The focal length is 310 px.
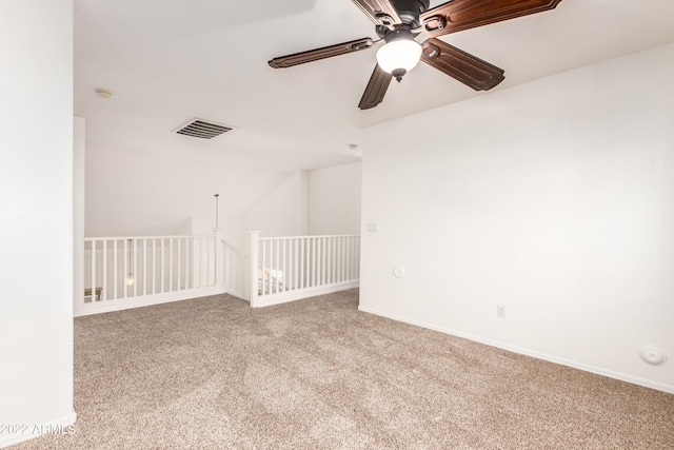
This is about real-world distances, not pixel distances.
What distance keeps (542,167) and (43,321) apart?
338 centimetres

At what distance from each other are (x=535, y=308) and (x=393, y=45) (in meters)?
2.33

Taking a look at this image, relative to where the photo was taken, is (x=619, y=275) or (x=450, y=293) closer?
(x=619, y=275)

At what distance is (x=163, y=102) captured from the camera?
2.93 m

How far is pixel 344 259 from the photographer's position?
16.4 ft

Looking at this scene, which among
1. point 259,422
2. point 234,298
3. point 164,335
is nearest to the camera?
point 259,422

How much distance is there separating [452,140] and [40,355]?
3317 millimetres

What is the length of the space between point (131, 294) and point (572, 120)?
826cm

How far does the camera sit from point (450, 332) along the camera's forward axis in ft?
9.93

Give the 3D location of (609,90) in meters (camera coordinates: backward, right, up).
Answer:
(-2.23, 1.94, 0.96)

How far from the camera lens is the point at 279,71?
2.31 m

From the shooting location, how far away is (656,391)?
6.72ft

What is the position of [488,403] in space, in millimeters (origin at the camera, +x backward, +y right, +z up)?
(-1887, 915, -1077)

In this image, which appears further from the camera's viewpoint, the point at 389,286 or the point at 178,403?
the point at 389,286

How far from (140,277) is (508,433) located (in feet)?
24.6

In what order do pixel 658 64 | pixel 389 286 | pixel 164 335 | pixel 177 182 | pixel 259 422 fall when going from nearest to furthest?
pixel 259 422 < pixel 658 64 < pixel 164 335 < pixel 389 286 < pixel 177 182

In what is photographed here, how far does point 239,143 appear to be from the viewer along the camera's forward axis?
4.39 metres

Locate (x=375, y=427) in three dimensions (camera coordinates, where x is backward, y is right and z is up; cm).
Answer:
(-165, 20, -107)

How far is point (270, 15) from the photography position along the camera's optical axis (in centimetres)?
171

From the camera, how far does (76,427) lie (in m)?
1.61

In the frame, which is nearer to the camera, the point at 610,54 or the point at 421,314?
the point at 610,54

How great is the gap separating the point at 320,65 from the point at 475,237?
6.53 ft

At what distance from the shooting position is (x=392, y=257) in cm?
352
